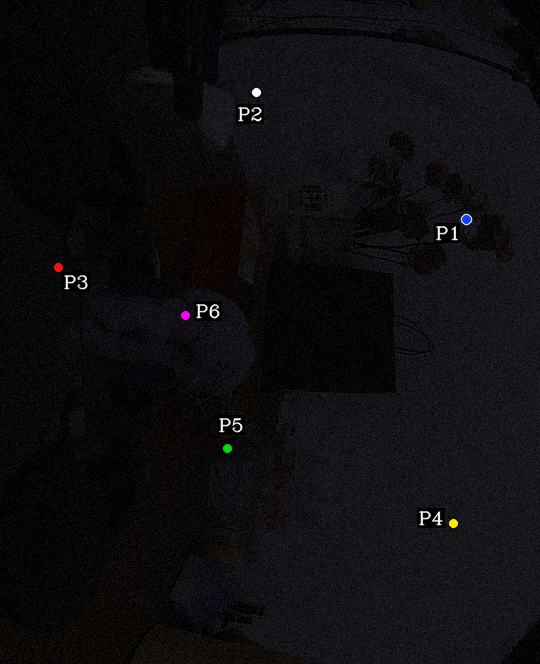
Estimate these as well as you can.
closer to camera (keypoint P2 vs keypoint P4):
Keypoint P4.
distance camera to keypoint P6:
126 mm.
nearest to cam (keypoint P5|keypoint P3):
Keypoint P3.
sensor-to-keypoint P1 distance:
669 mm.
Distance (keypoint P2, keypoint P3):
1328 mm.
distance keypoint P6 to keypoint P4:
792 mm.
